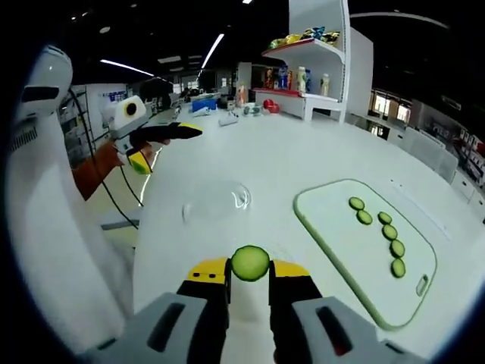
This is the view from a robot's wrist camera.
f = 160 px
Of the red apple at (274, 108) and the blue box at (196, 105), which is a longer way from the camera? blue box
